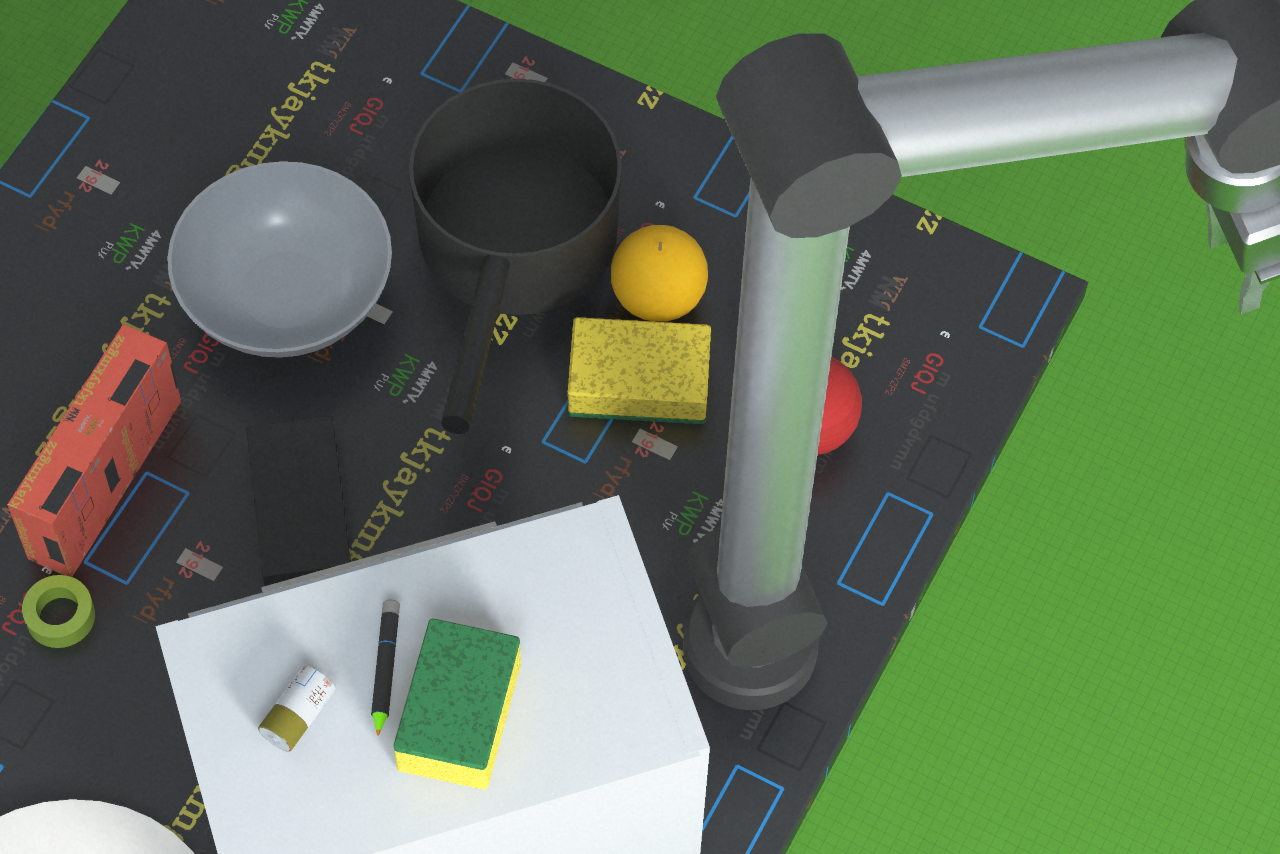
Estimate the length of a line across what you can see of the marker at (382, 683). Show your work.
True size ≈ 9.2 cm
Endpoints: (377, 735), (391, 600)
Apparent size = √((391 − 377)² + (735 − 600)²) = 136 px
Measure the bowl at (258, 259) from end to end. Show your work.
True size ≈ 17.8 cm
Endpoints: (168, 259), (390, 259)
Apparent size = 390 − 168 = 222 px
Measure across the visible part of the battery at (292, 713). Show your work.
True size ≈ 5.4 cm
Endpoints: (271, 743), (321, 674)
Apparent size = √((321 − 271)² + (743 − 674)²) = 85 px
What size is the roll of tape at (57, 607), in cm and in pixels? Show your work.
True size ≈ 5.7 cm
Endpoints: (45, 578), (72, 644)
Apparent size = √((72 − 45)² + (644 − 578)²) = 71 px
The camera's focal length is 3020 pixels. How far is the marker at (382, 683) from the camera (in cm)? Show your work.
Distance = focal length × true size ÷ apparent size = 3020 × 9.2 ÷ 136 = 204.3 cm
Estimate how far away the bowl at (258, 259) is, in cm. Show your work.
Distance = focal length × true size ÷ apparent size = 3020 × 17.8 ÷ 222 = 242.1 cm
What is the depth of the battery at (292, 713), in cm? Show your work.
Distance = focal length × true size ÷ apparent size = 3020 × 5.4 ÷ 85 = 191.9 cm
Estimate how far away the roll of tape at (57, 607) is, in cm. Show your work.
Distance = focal length × true size ÷ apparent size = 3020 × 5.7 ÷ 71 = 242.5 cm
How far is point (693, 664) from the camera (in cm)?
228.5
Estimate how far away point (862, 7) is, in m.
3.783
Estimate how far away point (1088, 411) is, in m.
3.513
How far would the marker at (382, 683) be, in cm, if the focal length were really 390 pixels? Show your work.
Distance = focal length × true size ÷ apparent size = 390 × 9.2 ÷ 136 = 26.4 cm
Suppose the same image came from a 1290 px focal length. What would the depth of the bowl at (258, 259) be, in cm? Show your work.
Distance = focal length × true size ÷ apparent size = 1290 × 17.8 ÷ 222 = 103.4 cm
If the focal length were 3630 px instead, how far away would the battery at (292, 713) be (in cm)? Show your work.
Distance = focal length × true size ÷ apparent size = 3630 × 5.4 ÷ 85 = 230.6 cm
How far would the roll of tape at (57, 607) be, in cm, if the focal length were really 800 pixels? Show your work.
Distance = focal length × true size ÷ apparent size = 800 × 5.7 ÷ 71 = 64.2 cm
